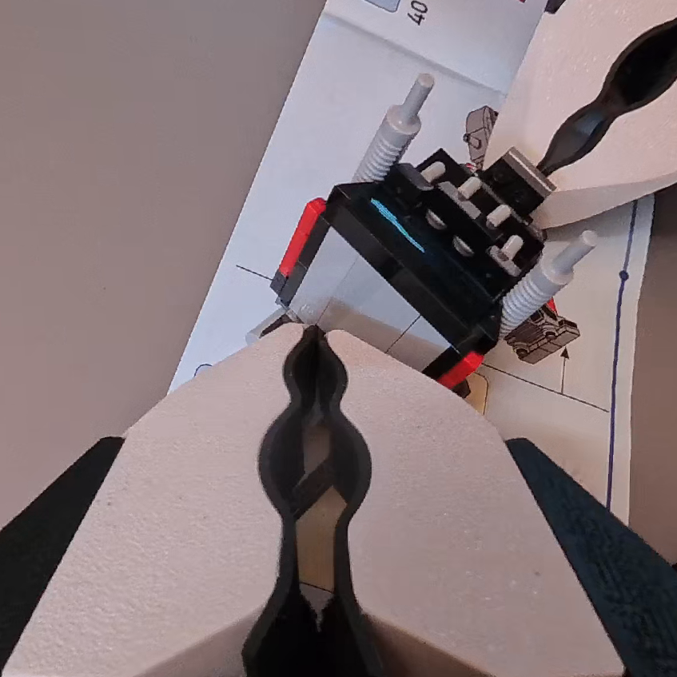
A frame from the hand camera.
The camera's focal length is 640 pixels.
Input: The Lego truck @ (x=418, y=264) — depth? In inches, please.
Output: 4.7in
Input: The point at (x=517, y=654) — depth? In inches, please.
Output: 2.5in
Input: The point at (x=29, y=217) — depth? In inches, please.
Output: 6.2in
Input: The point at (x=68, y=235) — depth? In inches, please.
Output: 6.3in
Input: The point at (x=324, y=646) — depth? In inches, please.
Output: 5.3in
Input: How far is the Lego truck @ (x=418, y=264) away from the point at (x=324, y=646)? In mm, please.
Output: 84mm
